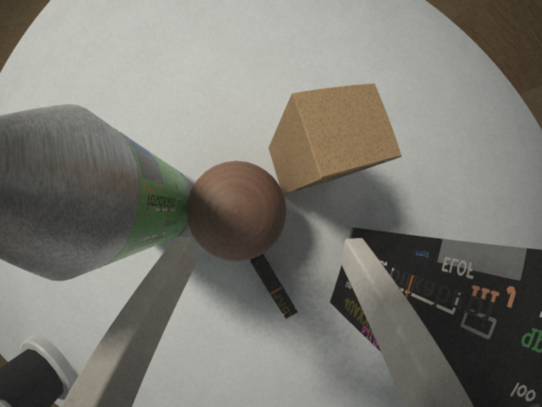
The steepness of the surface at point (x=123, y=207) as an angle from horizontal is 90 degrees.
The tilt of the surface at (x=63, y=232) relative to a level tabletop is 64 degrees.
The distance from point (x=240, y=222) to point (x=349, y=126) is 7 cm.
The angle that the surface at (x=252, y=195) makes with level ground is 23 degrees.
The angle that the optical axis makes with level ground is 83 degrees.
